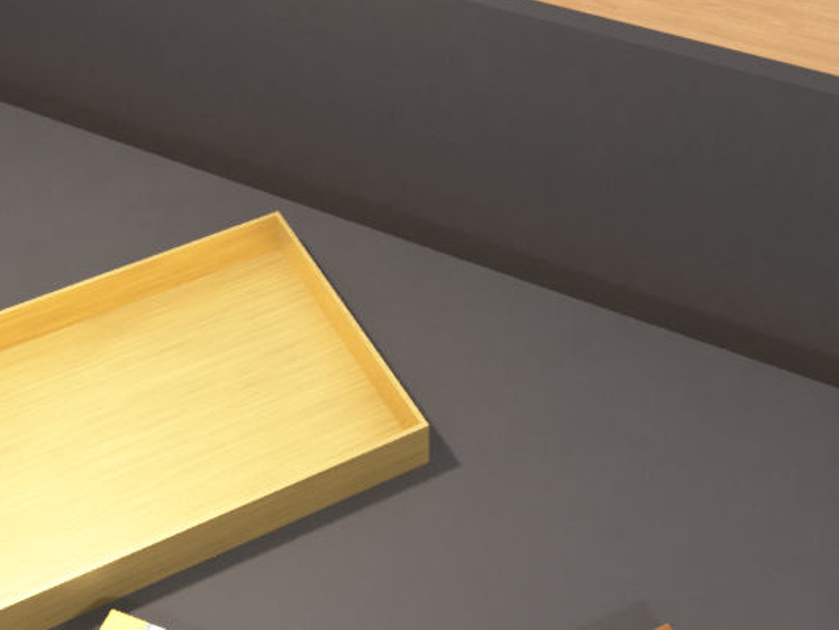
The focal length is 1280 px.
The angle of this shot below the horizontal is 46°.
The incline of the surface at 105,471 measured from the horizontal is 0°.
